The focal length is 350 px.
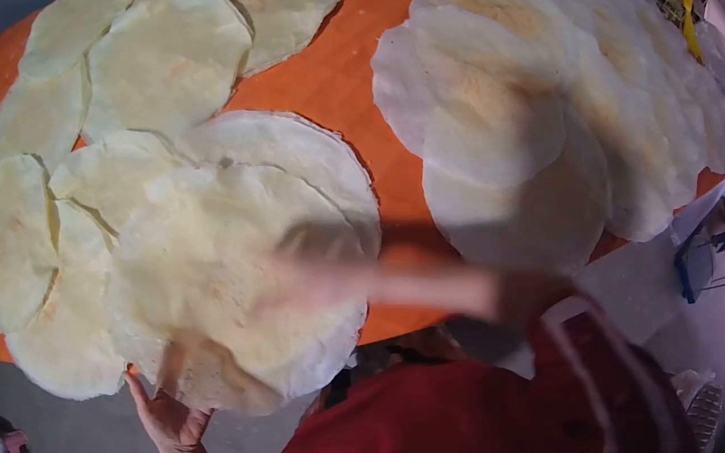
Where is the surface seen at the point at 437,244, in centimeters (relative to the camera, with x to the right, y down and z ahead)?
(10.6, 2.6, 48.4)

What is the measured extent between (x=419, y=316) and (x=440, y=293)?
0.173 meters

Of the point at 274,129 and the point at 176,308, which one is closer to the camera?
the point at 176,308

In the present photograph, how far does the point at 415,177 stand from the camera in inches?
19.76

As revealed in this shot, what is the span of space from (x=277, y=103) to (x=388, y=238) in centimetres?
27.4

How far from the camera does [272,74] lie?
20.56 inches

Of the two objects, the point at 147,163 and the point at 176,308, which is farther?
the point at 147,163

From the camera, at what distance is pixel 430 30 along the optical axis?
1.824ft

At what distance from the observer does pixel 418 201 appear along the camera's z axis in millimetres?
496

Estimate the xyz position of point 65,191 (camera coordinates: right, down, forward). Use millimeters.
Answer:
(-516, -43, 440)

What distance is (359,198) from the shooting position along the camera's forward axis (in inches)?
19.09

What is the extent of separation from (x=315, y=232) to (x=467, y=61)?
1.317ft

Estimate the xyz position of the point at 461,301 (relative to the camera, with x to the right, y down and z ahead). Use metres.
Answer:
(0.094, 0.072, 0.316)

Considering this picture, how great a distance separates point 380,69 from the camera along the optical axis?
0.530m

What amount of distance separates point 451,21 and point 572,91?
0.275 metres

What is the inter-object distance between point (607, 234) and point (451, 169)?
32.6 centimetres

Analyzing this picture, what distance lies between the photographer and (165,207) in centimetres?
44.1

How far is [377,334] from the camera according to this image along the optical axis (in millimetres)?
467

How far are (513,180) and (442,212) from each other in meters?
0.136

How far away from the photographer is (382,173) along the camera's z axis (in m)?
0.496

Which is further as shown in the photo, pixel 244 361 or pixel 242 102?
pixel 242 102
